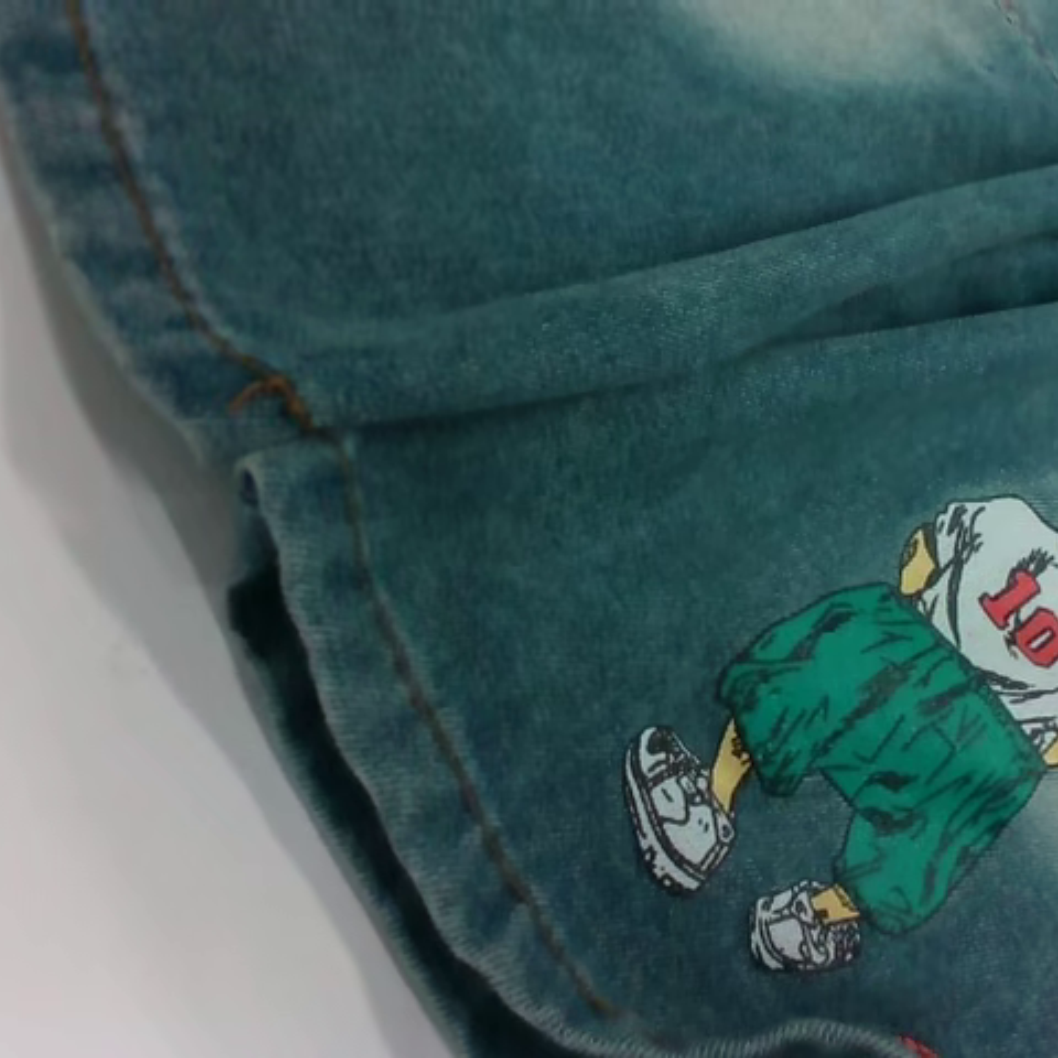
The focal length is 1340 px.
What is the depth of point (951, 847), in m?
0.241
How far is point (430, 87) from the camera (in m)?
0.229
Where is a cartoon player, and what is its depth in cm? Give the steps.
Pixel: (933, 695)
Endpoints: (813, 604), (999, 831)
Size in the image = √((999 - 813)² + (831 - 604)²) = 293 px
True size ≈ 5.6 cm
Depth = focal length × true size / size in the image = 1340 × 5.6 / 293 = 25.6 cm
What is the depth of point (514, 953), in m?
0.185
